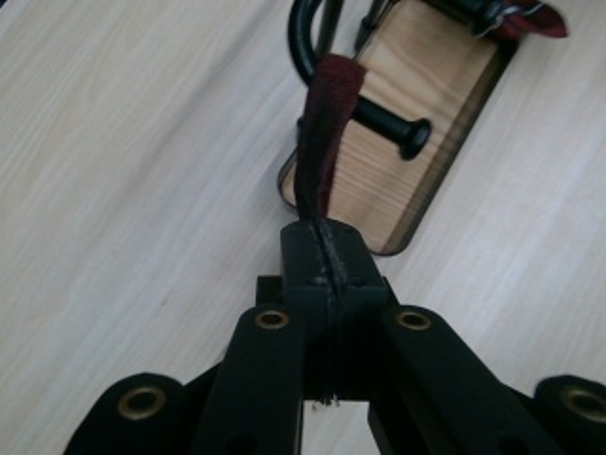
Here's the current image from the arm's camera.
What is the true 3D distance from the spot at (x=222, y=196) to the spot at (x=36, y=171)? -> approx. 14.6 cm
What is the true 3D distance from the spot at (x=40, y=395) to the spot at (x=233, y=175)? -> approx. 20.8 cm
What is the true 3D distance from the spot at (x=463, y=141) to the spot at (x=249, y=328)? -> approx. 29.1 cm
I'm checking: the spot at (x=36, y=171) further than 16 cm from the camera? Answer yes or no. -> yes
Where along the depth axis is the spot at (x=249, y=328), counting from the camera? -> approx. 7.1 cm
How far away does the spot at (x=233, y=175) sit from the point where this was shot? -> approx. 30.9 cm
